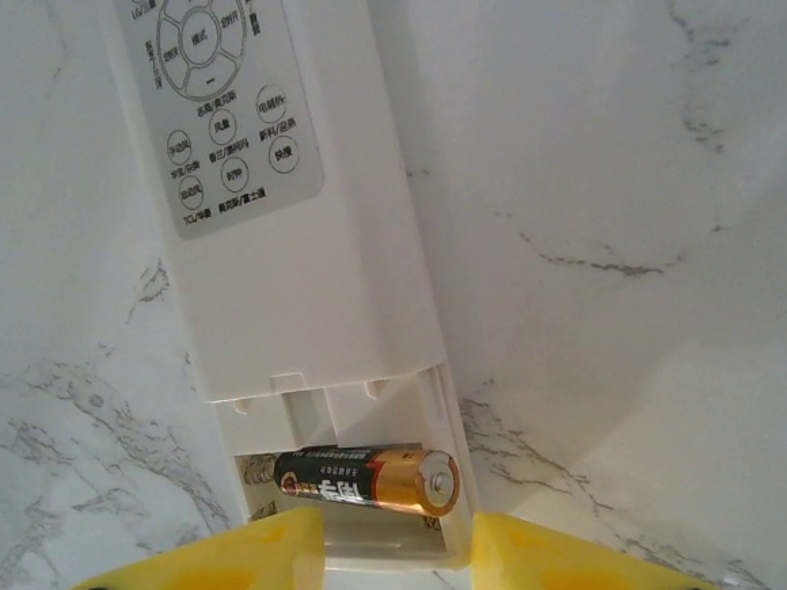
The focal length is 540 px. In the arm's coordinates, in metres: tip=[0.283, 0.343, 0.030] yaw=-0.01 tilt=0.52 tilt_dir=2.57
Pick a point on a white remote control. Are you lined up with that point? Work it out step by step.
White remote control: at (300, 231)
Going straight down, the gripper lands at: (418, 513)
Error right in the picture: about -0.018 m
Error up in the picture: about 0.053 m
Picture right, in the arm's axes = (cos(yaw), sin(yaw)) = (cos(-0.01), sin(-0.01)) = (1.000, -0.010)
Picture up, in the arm's axes = (-sin(yaw), cos(yaw)) = (0.010, 1.000)
Move = error right * picture right + error up * picture up = -0.018 * (1.000, -0.010) + 0.053 * (0.010, 1.000) = (-0.017, 0.053) m
Goal = tip + move = (0.283, 0.343) + (-0.017, 0.053) = (0.266, 0.396) m
Distance to move = sqrt((-0.017)^2 + 0.053^2) = 0.056 m
Lined up (within 0.02 m)? 0.056 >= 0.02, so no
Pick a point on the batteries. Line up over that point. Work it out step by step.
Batteries: at (368, 478)
Going straight down, the gripper lands at: (418, 513)
Error right in the picture: about -0.004 m
Error up in the picture: about 0.010 m
Picture right, in the arm's axes = (cos(yaw), sin(yaw)) = (cos(-0.01), sin(-0.01)) = (1.000, -0.010)
Picture up, in the arm's axes = (-sin(yaw), cos(yaw)) = (0.010, 1.000)
Move = error right * picture right + error up * picture up = -0.004 * (1.000, -0.010) + 0.010 * (0.010, 1.000) = (-0.004, 0.010) m
Goal = tip + move = (0.283, 0.343) + (-0.004, 0.010) = (0.279, 0.353) m
Distance to move = sqrt((-0.004)^2 + 0.010^2) = 0.011 m
Lined up to begin with (within 0.02 m)? 0.011 < 0.02, so yes
